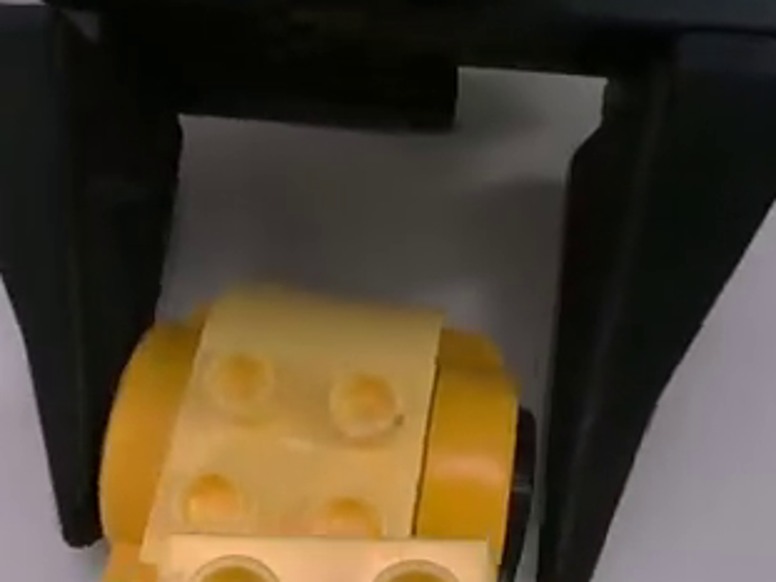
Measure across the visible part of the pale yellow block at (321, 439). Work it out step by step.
True size ≈ 3.1 cm
Endpoints: (179, 418), (423, 455)
Apparent size = √((423 − 179)² + (455 − 418)²) = 247 px
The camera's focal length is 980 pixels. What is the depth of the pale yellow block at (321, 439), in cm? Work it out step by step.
Depth = focal length × true size / apparent size = 980 × 3.1 / 247 = 12.3 cm
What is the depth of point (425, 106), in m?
0.166
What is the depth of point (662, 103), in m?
0.114
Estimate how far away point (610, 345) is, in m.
0.123
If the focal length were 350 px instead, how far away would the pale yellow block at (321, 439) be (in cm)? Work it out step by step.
Depth = focal length × true size / apparent size = 350 × 3.1 / 247 = 4.4 cm
